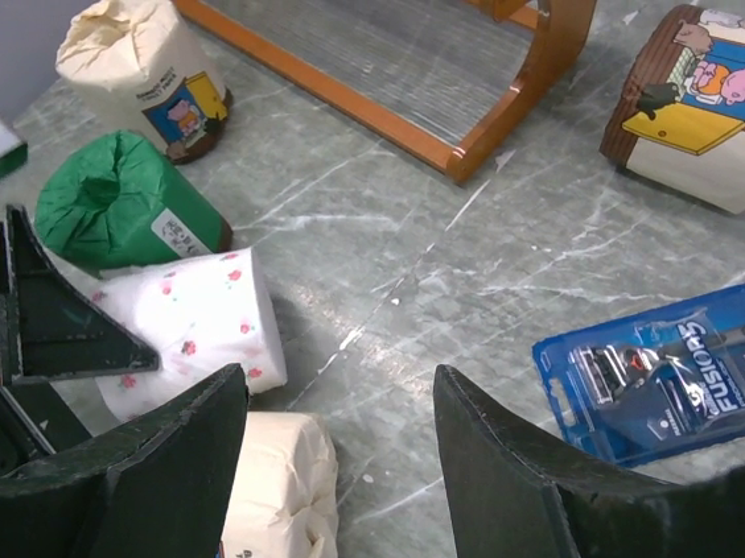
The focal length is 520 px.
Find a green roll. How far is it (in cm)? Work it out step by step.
Position in the image: (118, 207)
Endpoints: (82, 268), (179, 172)
Size in pixels = √((179 - 82)² + (268 - 172)²) = 136 px
True size ≈ 10.2 cm
Depth = focal length × true size / size in pixels = 520 × 10.2 / 136 = 39.0 cm
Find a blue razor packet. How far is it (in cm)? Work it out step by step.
Position in the image: (667, 381)
Endpoints: (648, 310), (688, 451)
Size in pixels = √((688 - 648)² + (451 - 310)²) = 147 px
True size ≈ 10.2 cm
Depth = focal length × true size / size in pixels = 520 × 10.2 / 147 = 36.1 cm
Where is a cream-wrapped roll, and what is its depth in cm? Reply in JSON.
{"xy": [276, 554], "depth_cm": 28.5}
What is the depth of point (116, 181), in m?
0.395
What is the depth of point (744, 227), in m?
0.397
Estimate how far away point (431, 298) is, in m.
0.427
